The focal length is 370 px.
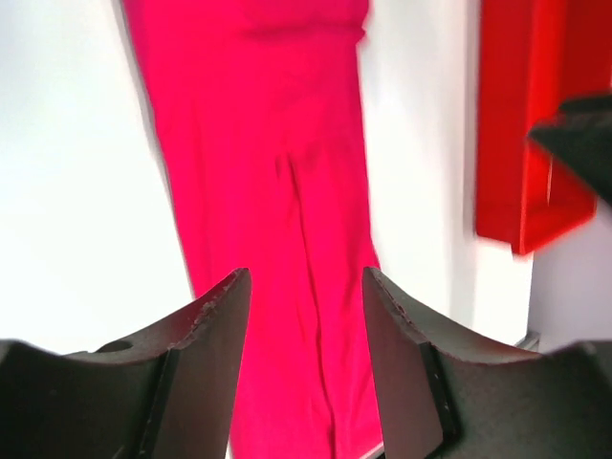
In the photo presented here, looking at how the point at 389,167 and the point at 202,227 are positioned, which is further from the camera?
the point at 389,167

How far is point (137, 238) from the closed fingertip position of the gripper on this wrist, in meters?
0.190

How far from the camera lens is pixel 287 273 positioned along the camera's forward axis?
1.209 ft

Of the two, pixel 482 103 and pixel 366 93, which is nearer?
pixel 366 93

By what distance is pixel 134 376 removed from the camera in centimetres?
5.1

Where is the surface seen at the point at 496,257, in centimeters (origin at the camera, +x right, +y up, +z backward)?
(33.0, -4.8, -64.4)

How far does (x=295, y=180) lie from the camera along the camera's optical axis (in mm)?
355

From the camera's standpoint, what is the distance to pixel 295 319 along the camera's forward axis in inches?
15.10

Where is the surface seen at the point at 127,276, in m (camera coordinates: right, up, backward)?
(-0.140, -0.036, -0.288)

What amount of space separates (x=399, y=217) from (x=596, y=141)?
260mm

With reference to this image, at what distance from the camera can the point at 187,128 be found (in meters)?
0.287

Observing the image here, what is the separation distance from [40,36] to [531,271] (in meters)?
0.829

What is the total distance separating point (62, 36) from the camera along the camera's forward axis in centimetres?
24.0

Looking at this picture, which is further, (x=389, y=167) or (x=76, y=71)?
(x=389, y=167)

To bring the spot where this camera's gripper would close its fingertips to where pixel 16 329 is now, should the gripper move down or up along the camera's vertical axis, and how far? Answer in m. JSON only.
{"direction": "down", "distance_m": 0.050}

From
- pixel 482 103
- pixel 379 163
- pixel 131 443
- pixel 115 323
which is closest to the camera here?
pixel 131 443

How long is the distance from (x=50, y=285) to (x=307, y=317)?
0.758ft

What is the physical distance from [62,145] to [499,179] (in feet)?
1.714

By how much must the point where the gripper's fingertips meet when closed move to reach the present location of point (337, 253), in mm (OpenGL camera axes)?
(33, -8, -255)

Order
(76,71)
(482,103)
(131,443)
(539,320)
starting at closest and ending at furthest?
(131,443)
(76,71)
(482,103)
(539,320)

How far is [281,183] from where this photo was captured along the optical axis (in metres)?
0.347

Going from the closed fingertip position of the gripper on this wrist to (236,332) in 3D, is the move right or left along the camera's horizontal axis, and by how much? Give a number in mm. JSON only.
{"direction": "left", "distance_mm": 21}

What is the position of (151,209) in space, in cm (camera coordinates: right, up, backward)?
(-12.2, 1.6, -29.0)

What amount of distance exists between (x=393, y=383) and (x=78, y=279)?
25.5cm

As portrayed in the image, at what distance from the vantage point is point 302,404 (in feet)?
1.354

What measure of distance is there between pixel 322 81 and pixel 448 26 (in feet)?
0.765

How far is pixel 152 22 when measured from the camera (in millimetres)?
262
